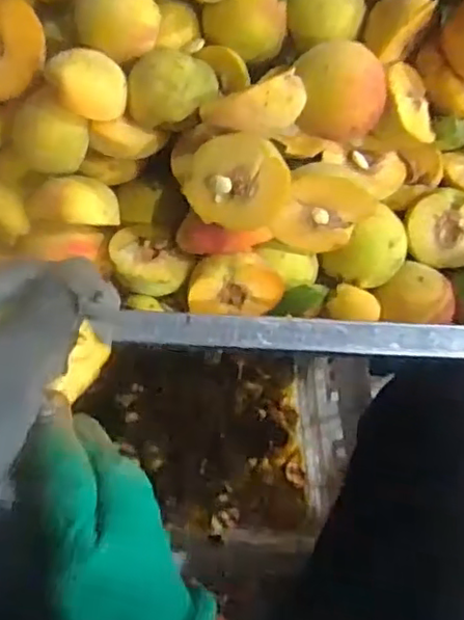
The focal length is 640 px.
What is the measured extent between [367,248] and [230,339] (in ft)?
0.372

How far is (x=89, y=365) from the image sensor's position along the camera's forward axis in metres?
0.330

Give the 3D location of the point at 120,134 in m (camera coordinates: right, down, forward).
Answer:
(-0.074, -0.117, 0.411)

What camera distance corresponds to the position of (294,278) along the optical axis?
1.483 ft

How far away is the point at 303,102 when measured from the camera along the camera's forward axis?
387 mm

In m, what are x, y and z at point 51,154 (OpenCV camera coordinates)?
(-0.120, -0.103, 0.407)

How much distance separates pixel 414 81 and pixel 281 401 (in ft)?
1.470

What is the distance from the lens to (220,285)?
0.417 m

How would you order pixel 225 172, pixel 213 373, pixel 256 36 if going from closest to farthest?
pixel 225 172 < pixel 256 36 < pixel 213 373

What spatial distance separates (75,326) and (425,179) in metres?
0.304

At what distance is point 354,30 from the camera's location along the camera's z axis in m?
0.431

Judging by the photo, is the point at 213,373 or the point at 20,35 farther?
the point at 213,373

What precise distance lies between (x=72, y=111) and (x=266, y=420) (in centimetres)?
50.6

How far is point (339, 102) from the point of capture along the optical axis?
39.9 cm

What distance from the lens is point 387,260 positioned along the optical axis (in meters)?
0.454

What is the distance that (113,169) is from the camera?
1.438ft

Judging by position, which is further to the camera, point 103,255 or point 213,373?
point 213,373

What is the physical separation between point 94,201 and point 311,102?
0.157 meters

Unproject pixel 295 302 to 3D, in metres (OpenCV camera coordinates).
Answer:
(0.043, -0.006, 0.451)

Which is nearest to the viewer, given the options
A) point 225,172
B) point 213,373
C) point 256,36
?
point 225,172

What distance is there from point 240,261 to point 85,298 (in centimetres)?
14.4

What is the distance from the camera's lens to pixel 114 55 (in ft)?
1.338

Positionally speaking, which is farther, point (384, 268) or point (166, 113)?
point (384, 268)
